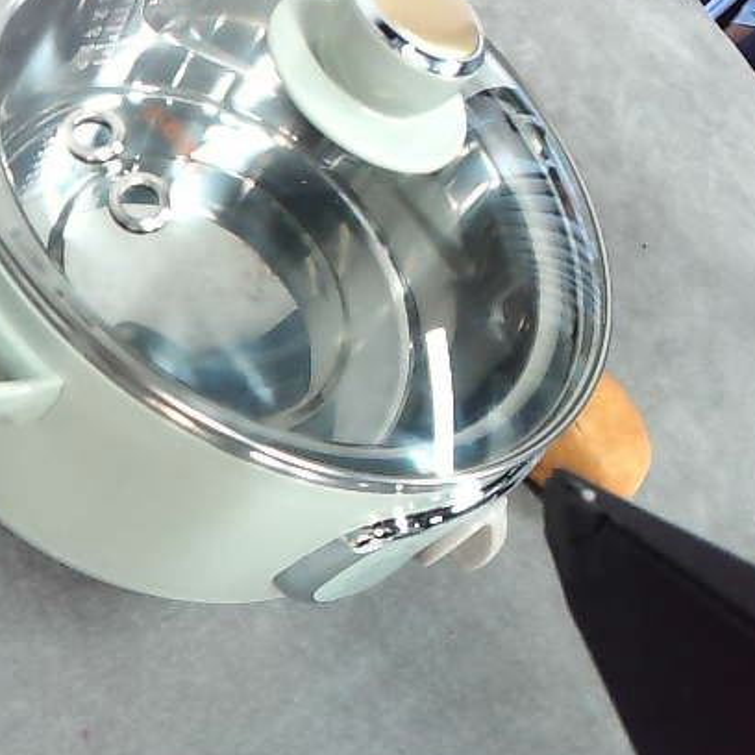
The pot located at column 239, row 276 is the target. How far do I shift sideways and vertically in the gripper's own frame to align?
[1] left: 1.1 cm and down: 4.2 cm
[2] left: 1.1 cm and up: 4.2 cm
1
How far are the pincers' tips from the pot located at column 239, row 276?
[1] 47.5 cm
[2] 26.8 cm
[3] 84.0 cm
2
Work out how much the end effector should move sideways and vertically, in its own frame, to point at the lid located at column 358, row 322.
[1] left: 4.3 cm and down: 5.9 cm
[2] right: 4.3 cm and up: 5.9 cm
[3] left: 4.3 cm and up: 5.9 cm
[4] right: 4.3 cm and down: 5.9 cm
4
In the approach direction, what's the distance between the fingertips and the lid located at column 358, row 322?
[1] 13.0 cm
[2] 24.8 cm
2
